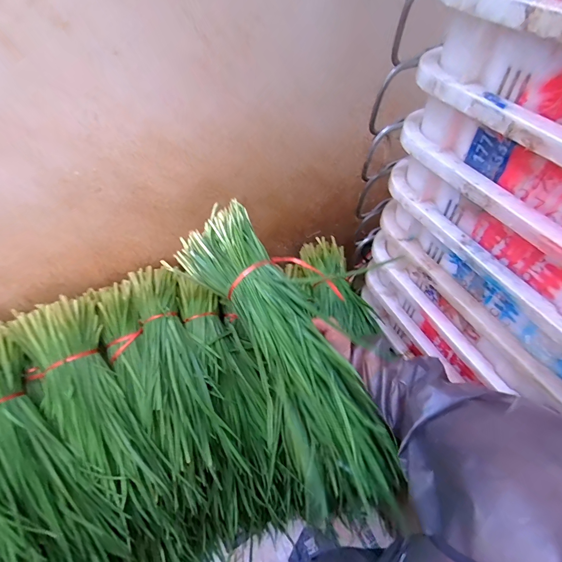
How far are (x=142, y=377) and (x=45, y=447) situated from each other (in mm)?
202

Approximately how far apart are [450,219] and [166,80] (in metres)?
0.485

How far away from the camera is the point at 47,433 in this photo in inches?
25.09

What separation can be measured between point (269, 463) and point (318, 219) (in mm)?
624

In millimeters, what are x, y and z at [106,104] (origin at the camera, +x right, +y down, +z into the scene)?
(-273, -276, 520)

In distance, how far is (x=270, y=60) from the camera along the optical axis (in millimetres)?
570

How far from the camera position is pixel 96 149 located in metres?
0.562

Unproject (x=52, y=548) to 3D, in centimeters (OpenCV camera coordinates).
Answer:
(-41.4, 48.5, 60.5)

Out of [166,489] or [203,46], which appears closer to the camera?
[203,46]

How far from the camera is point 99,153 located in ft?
1.869

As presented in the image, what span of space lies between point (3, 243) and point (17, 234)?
1.27 inches

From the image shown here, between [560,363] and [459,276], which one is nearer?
[560,363]

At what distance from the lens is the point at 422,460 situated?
38.7 cm

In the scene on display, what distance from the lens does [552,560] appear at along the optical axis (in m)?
0.193

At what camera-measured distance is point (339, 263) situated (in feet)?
2.802

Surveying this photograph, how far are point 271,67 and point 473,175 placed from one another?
0.392m

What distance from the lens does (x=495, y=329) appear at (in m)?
0.448

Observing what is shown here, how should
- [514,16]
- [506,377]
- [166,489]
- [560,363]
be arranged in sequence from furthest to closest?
1. [166,489]
2. [506,377]
3. [560,363]
4. [514,16]

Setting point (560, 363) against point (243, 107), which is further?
point (243, 107)

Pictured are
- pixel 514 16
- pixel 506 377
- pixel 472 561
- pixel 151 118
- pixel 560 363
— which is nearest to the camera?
pixel 472 561

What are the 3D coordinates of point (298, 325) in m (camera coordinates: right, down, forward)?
(0.026, 0.065, 0.487)

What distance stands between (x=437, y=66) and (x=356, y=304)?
0.476 meters

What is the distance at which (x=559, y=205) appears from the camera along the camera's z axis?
334 mm
